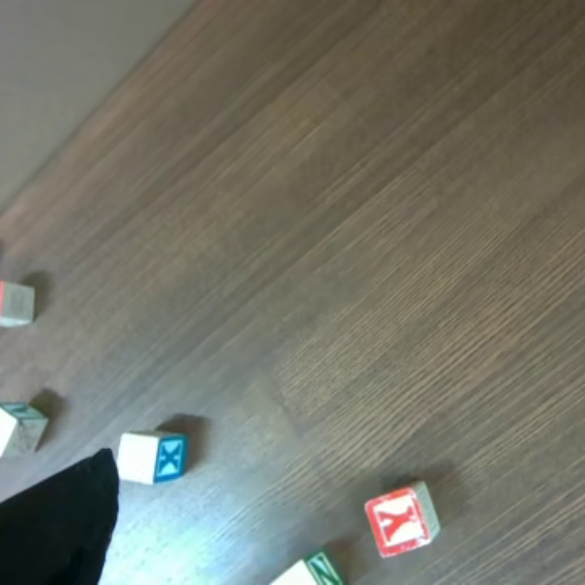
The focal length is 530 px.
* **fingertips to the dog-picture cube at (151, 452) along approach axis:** 0.194 m
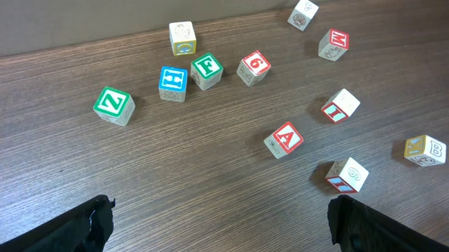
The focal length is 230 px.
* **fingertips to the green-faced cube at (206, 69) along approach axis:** 0.210 m
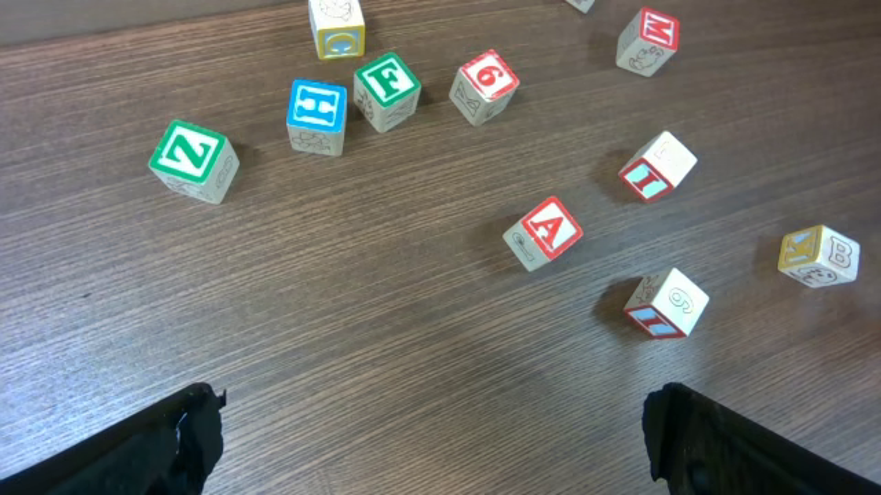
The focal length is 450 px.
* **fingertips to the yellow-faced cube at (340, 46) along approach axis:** 0.236 m
